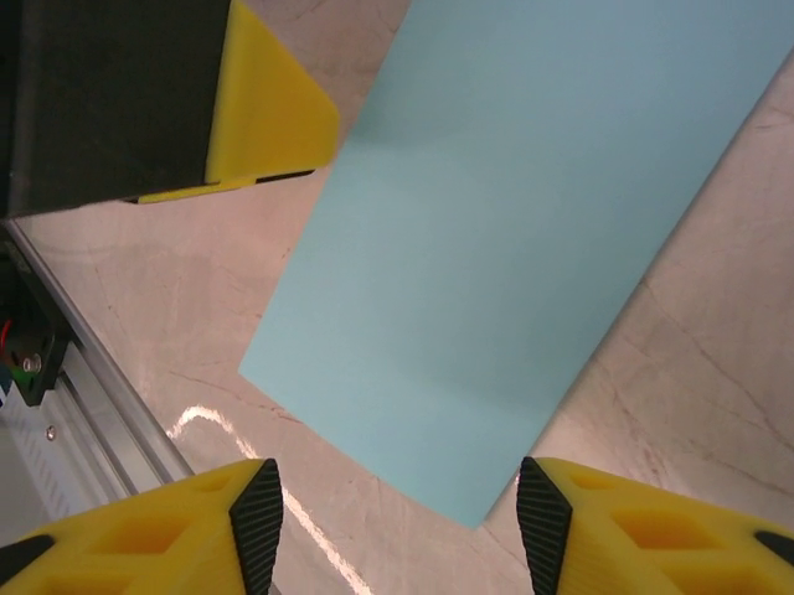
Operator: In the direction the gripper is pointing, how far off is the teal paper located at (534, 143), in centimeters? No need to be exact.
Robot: The teal paper located at (534, 143): 9 centimeters.
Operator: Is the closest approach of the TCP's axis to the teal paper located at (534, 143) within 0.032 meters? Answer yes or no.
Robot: no
